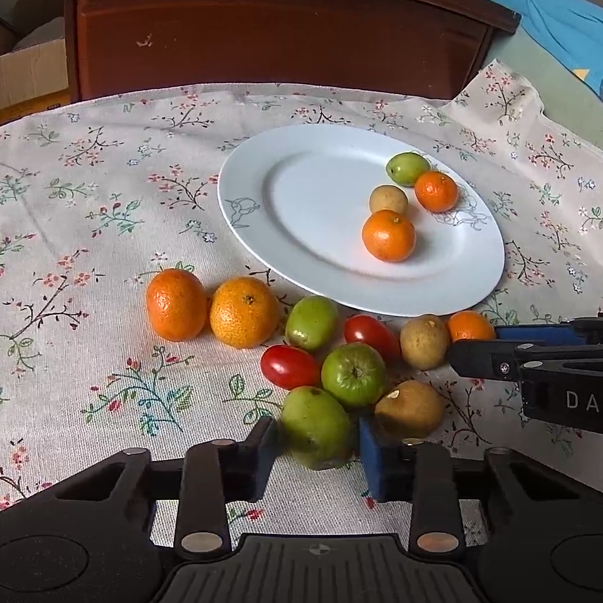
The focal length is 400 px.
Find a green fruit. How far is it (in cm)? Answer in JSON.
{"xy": [315, 428], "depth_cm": 15.2}
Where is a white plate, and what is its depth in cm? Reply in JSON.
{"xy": [294, 190], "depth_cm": 27.0}
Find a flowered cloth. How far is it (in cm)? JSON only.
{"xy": [27, 363], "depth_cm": 16.0}
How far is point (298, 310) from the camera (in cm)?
19.0
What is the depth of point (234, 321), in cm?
17.7
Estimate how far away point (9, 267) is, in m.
0.188
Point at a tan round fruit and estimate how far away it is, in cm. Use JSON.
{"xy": [423, 336], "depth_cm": 19.4}
